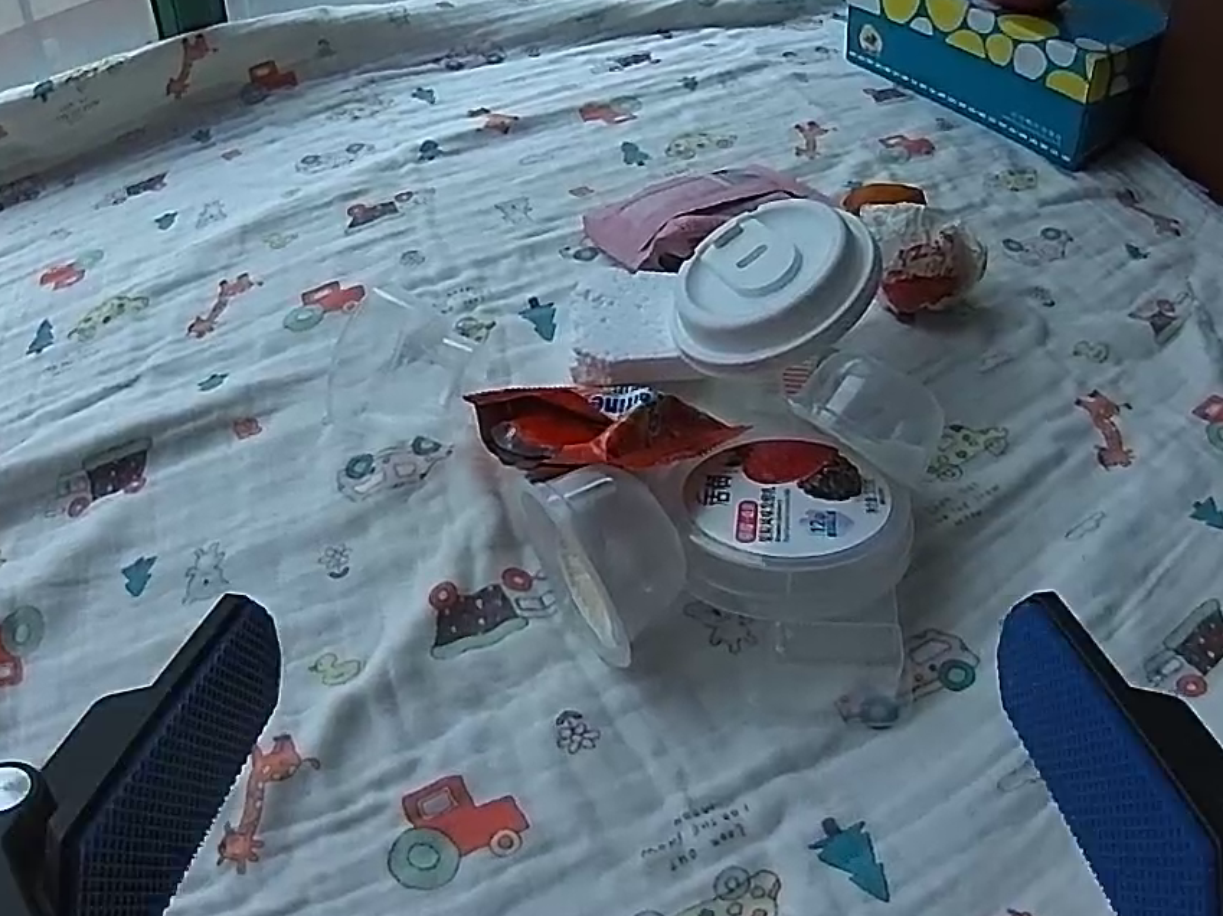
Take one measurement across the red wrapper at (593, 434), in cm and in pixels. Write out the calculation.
True size ≈ 9.9 cm
Edges: (480, 434), (741, 434)
Apparent size = 741 - 480 = 261 px
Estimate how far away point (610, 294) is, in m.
0.401
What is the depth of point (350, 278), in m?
0.457
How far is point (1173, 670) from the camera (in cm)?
26.5
